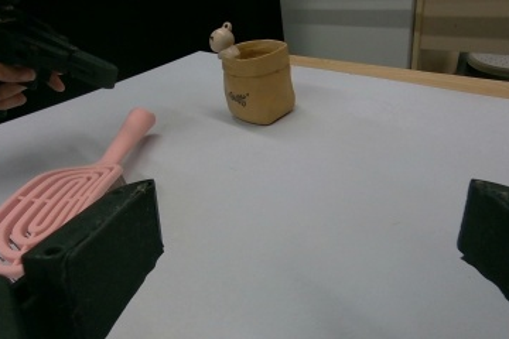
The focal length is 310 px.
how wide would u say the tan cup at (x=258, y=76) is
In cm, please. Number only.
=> 7.2
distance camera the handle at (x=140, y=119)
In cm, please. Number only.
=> 34.7
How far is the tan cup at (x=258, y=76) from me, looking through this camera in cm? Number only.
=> 31.7
